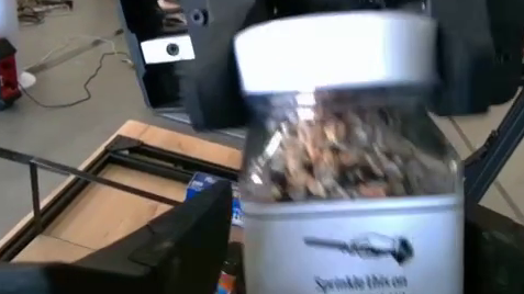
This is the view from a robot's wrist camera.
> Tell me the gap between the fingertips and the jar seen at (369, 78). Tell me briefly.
Measured at the fingertips, my distance to the jar seen at (369, 78) is 4.6 centimeters.
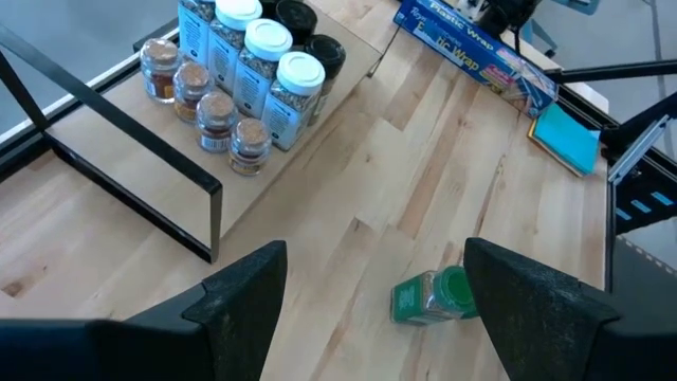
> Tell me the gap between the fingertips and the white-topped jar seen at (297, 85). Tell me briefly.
Measured at the fingertips, my distance to the white-topped jar seen at (297, 85) is 24.5 centimeters.
